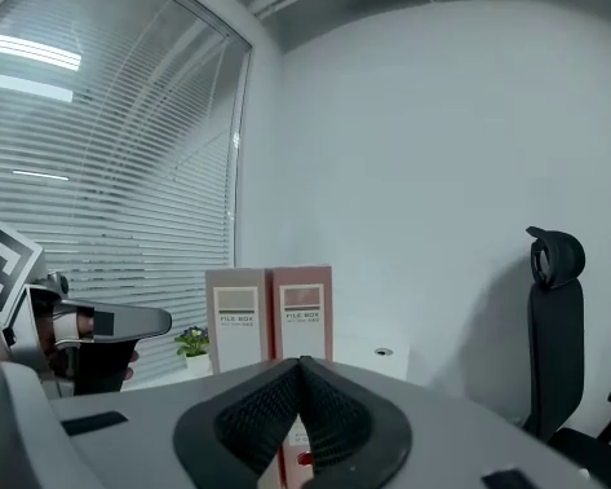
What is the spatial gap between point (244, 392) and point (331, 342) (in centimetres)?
13.1

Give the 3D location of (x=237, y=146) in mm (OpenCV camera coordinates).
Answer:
(-306, -446, 816)

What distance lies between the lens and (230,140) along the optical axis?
81.5 cm

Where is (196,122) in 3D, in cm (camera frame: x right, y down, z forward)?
(-42.5, -49.4, 65.6)

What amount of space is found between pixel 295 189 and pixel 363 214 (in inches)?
14.77

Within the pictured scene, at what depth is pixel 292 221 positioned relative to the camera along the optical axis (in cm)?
96.7

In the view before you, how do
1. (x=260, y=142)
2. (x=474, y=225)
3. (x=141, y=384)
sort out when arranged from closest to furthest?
(x=141, y=384), (x=474, y=225), (x=260, y=142)

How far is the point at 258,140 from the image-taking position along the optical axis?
92.1cm

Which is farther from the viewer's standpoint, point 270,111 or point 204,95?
point 270,111

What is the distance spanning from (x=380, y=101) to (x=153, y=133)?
3.111 feet

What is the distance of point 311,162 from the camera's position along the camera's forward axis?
3.101 feet

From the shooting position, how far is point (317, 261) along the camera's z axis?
885mm

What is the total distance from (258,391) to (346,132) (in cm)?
102.1

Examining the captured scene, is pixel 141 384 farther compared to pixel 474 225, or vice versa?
pixel 474 225

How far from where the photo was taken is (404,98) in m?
0.738

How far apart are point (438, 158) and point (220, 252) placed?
0.945 m

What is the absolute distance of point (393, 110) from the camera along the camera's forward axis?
762 millimetres

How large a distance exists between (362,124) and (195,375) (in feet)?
3.847

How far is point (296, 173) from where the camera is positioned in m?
0.984

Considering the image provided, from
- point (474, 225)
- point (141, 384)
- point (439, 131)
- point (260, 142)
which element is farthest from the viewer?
point (260, 142)

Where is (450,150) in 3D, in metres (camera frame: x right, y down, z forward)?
(0.568, -0.378, 0.640)

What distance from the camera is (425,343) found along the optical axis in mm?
624

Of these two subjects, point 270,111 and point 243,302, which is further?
point 270,111
